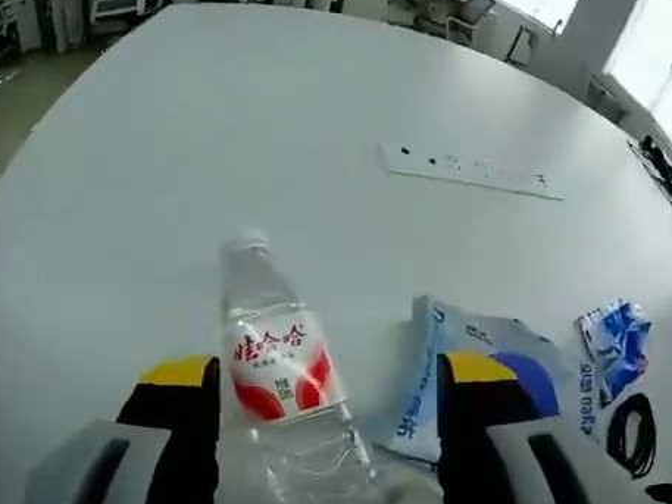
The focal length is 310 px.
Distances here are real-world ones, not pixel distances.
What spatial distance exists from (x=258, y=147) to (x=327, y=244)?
0.124 meters

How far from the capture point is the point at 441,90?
1.480 feet

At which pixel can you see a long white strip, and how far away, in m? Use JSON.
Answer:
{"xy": [474, 171], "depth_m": 0.337}

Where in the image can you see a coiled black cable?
(628, 431)

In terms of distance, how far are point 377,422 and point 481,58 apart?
0.901 m

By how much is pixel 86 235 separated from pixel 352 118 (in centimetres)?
30.6

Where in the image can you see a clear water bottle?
[280,379]

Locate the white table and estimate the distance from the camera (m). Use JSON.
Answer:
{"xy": [187, 122], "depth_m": 0.281}

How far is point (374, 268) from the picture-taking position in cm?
23.5

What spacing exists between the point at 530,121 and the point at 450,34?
2.409 m

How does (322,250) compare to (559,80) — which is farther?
(559,80)

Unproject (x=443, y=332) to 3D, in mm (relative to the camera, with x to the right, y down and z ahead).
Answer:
(73, 56, 198)

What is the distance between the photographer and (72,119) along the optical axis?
251 mm

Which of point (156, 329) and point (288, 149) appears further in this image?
point (288, 149)

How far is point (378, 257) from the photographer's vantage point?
0.792 feet

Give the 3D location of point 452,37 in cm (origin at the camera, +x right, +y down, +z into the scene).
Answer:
(105.9, -187.1, 212.4)

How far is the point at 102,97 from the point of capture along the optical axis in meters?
0.281

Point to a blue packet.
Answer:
(613, 343)

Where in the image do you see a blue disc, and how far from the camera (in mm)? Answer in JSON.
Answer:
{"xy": [534, 381], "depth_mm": 192}

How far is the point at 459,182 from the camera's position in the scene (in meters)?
0.316

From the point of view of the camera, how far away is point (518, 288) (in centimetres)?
25.5

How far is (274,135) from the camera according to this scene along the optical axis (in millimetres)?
294
